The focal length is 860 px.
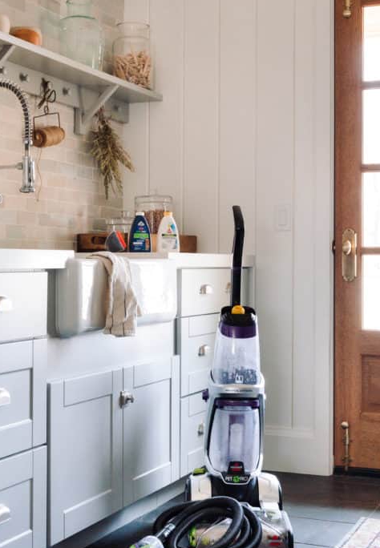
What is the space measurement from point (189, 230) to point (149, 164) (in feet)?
1.24

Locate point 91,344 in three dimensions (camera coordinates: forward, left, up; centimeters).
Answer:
(266, 30, -22)

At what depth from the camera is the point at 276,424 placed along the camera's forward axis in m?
3.82

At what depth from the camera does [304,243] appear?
3.77 m

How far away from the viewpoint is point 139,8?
13.4 feet

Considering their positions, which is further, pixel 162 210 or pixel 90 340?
pixel 162 210

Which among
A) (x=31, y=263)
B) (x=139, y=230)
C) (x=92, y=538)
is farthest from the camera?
(x=139, y=230)

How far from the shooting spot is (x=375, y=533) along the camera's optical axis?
2.88m

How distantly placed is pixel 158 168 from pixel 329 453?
152 centimetres

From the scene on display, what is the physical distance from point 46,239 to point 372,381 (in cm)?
151

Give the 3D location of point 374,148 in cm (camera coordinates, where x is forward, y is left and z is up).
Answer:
(370, -80, 54)

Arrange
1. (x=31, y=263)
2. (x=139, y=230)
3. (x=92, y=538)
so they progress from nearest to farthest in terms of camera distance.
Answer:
(x=31, y=263), (x=92, y=538), (x=139, y=230)

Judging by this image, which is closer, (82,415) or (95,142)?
(82,415)

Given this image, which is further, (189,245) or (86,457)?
(189,245)

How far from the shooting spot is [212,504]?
2689 mm

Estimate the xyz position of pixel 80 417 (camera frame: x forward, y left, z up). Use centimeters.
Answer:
(257, 33, -43)

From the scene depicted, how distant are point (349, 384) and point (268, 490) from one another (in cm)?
95

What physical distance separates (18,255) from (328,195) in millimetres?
1820

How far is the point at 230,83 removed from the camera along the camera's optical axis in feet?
12.9

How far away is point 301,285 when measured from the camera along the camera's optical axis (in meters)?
3.78

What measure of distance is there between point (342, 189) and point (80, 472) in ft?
5.93

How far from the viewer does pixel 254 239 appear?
12.7 feet

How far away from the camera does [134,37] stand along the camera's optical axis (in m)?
3.95
